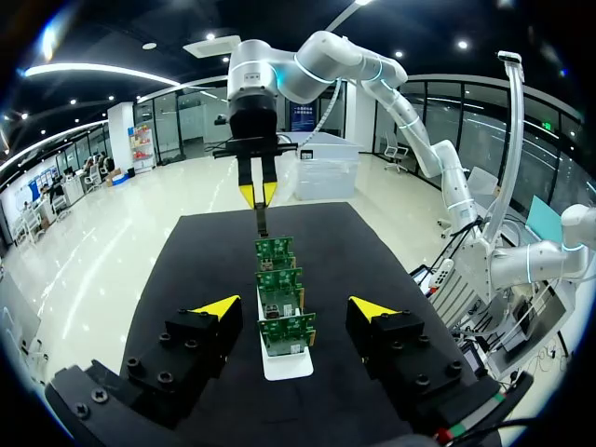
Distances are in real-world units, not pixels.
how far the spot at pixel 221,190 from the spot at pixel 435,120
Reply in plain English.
approx 4.4 metres

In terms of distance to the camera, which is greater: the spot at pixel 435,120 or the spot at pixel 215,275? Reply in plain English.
The spot at pixel 435,120 is the farther one.

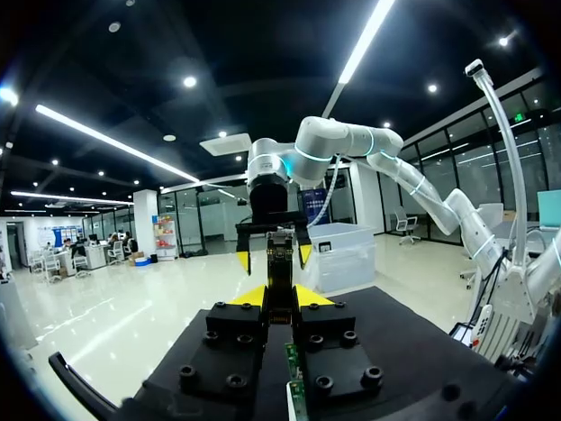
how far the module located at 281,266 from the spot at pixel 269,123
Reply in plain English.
approx 3.4 metres

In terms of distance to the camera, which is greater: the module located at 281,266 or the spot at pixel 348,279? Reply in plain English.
The spot at pixel 348,279 is the farther one.

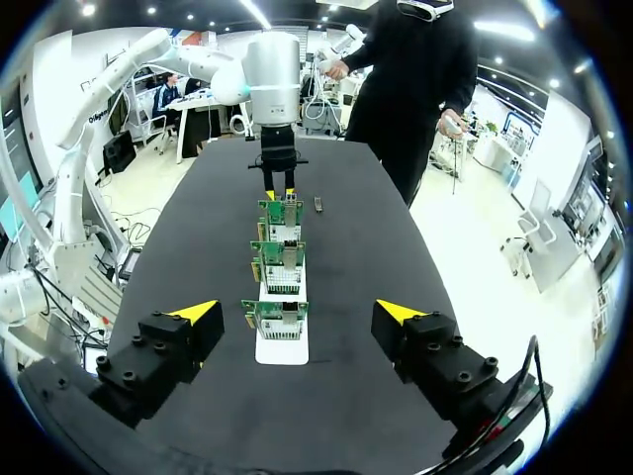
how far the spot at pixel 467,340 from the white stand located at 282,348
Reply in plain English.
approx 1.4 metres

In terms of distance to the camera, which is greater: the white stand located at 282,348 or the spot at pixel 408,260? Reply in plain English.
The spot at pixel 408,260 is the farther one.

